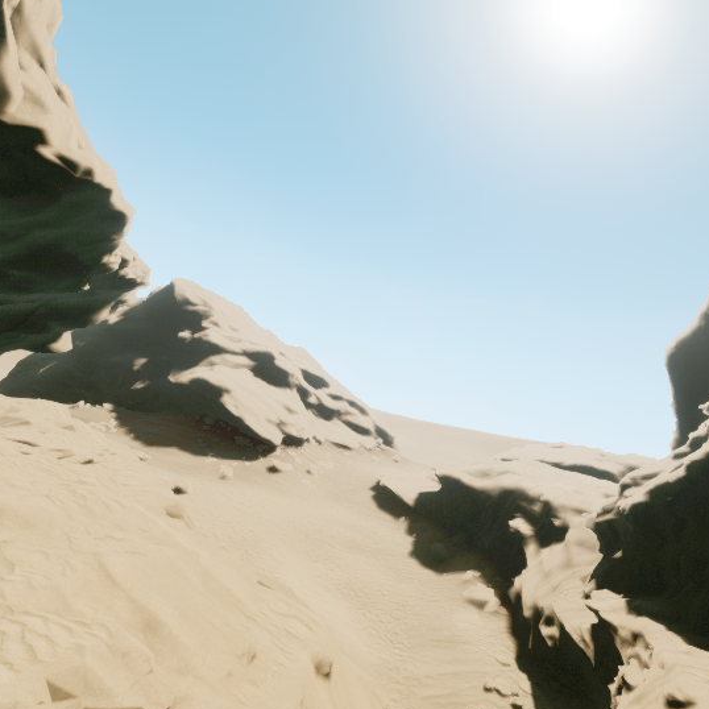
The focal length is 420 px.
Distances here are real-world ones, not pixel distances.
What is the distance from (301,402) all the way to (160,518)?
4686cm

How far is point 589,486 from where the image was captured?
3011 cm

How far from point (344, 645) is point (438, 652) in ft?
15.9

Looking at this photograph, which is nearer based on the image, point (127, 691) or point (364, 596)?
point (127, 691)

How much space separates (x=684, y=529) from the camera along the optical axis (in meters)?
14.3

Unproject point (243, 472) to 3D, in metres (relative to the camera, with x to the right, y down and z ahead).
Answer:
(-10.59, 11.20, 39.61)

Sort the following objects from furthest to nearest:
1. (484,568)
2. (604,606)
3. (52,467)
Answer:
(484,568)
(604,606)
(52,467)

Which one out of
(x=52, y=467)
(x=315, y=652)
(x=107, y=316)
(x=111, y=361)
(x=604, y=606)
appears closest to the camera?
(x=315, y=652)

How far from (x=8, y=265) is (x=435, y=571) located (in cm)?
2885

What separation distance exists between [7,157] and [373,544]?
31247mm

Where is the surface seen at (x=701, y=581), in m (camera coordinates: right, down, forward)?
(10.59, 6.96, 12.96)

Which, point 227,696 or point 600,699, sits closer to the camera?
point 227,696

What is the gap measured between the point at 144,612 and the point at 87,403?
162 ft

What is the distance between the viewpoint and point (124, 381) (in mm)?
52101

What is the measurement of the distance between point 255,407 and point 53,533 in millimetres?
40746

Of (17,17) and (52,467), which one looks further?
(52,467)

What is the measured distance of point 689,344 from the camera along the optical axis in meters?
33.3

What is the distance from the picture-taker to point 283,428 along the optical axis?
48.0 m

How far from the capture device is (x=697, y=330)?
33083mm

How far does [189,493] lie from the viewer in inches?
1261

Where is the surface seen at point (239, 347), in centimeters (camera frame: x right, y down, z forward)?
(-1583, -92, 5739)

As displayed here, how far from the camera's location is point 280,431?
47420mm

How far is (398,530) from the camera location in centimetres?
3530
